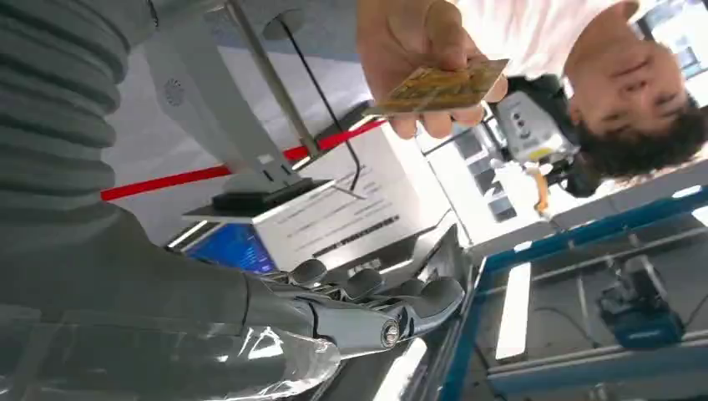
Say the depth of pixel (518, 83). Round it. 1.7 m
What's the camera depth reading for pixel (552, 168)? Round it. 1.7 m
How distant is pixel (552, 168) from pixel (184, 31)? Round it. 1.7 m
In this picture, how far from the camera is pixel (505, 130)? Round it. 1.8 m
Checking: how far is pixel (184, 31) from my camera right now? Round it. 1.3 m
